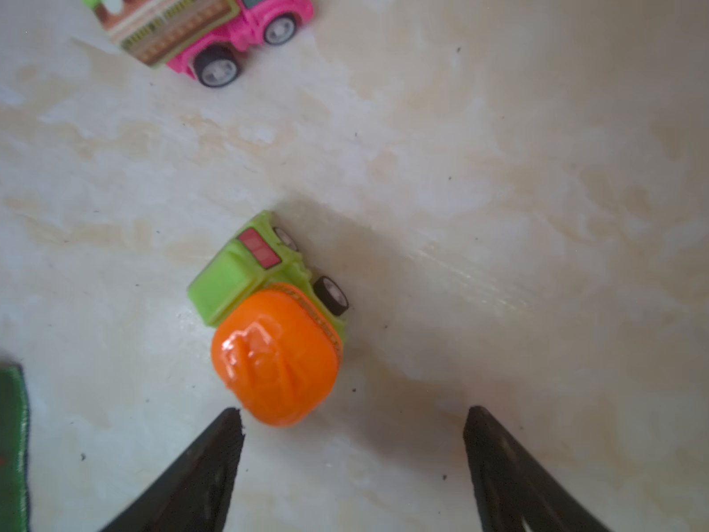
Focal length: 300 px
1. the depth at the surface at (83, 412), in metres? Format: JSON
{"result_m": 0.116}
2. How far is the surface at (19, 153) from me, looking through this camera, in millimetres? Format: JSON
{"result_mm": 105}
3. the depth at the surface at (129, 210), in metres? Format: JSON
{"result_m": 0.104}
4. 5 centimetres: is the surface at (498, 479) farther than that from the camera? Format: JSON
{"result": true}
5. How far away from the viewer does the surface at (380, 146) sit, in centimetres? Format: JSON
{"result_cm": 9.4}
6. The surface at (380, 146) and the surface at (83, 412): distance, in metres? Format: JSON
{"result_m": 0.145}
